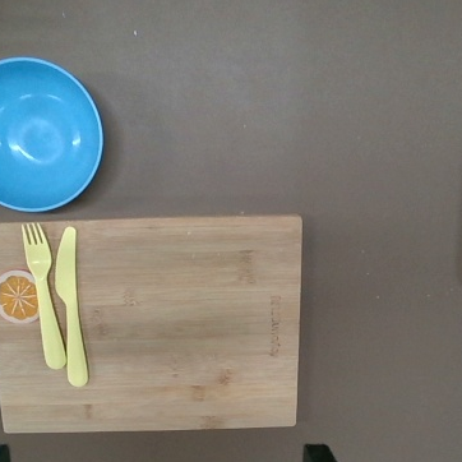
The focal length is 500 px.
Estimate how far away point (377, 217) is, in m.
0.513
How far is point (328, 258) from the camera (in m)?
0.522
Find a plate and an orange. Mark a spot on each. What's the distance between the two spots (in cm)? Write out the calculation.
Plate: at (27, 128), depth: about 47.5 cm
Orange: at (13, 291), depth: about 51.0 cm
Difference across the image: about 16.1 cm
Depth difference = 51.0 - 47.5 = 3.5 cm
Straight-line distance = sqrt(difference across the image^2 + depth difference^2) = sqrt(16.1^2 + 3.5^2) = 16.5 cm
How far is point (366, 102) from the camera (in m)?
0.487
